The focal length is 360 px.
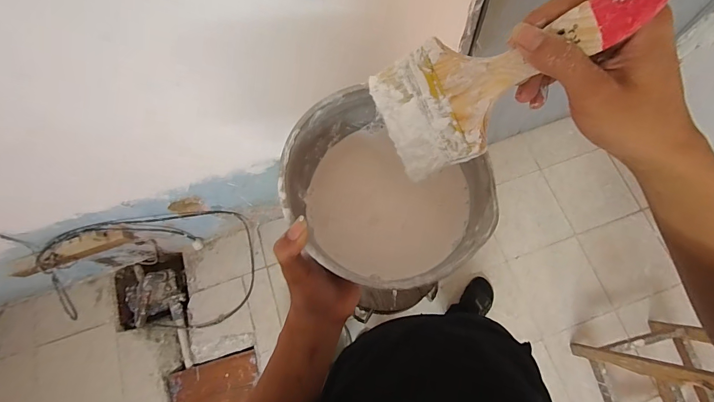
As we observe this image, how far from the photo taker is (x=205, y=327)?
56.01 inches

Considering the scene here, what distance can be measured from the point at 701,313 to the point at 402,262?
0.821 feet

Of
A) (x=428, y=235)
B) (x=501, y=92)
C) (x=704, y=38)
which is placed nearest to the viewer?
(x=501, y=92)

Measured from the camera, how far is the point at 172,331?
1419 millimetres

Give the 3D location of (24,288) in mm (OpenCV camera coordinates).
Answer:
(-1258, 332, 1476)

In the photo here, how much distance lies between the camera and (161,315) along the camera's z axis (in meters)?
1.444

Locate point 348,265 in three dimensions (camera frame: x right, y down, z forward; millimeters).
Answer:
(-7, 64, 362)

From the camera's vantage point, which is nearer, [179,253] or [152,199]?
[152,199]

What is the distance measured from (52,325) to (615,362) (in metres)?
1.958

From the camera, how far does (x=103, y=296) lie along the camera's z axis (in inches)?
58.19

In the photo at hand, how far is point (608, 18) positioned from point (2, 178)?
118.6cm

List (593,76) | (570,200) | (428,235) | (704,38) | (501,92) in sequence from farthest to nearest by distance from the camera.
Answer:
(570,200) > (704,38) > (428,235) > (501,92) > (593,76)

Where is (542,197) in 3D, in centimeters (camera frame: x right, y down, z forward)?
(75.1, -1.4, 140.8)

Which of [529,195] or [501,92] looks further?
[529,195]

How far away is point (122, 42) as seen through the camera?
2.157 ft

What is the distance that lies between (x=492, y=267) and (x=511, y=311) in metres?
0.175

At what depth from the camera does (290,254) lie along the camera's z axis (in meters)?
0.294

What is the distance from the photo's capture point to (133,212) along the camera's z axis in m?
1.116

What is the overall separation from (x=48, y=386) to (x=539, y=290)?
1.844 meters

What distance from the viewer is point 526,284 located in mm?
1368

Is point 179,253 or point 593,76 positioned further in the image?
point 179,253

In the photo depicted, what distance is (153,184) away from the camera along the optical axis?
1.044 metres

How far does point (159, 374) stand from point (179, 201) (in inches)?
26.85
